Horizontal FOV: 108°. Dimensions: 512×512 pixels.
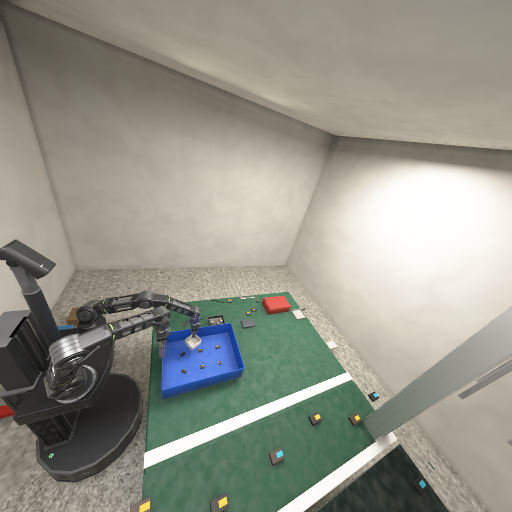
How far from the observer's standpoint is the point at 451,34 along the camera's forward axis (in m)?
0.65

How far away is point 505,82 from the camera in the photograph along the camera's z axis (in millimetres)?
801

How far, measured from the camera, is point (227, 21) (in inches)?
36.80

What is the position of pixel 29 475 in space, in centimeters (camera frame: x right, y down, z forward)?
(-151.5, 146.8, 124.2)

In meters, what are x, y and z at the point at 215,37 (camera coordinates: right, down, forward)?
(-0.244, -1.319, 1.120)

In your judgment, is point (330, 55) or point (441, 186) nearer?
point (330, 55)

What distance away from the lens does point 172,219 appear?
290.9 cm

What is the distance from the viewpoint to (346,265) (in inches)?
116.03

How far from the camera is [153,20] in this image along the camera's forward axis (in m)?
1.13

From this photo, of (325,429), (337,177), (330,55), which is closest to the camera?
(330,55)

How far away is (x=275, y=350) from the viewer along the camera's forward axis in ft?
5.47

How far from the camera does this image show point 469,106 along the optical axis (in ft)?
3.51

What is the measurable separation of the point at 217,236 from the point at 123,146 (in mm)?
1735

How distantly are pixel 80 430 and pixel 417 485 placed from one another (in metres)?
2.21

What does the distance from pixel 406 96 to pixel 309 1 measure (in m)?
0.89

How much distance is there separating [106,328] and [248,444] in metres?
1.06

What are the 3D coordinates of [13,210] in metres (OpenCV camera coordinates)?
(-2.158, -0.405, 1.652)

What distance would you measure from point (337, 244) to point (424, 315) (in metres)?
1.44

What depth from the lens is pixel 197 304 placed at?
1.89 meters

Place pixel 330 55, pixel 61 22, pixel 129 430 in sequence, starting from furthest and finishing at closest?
pixel 61 22
pixel 129 430
pixel 330 55

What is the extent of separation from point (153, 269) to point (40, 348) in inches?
93.20

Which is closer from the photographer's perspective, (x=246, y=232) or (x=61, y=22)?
(x=61, y=22)

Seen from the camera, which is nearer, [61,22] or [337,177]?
[61,22]
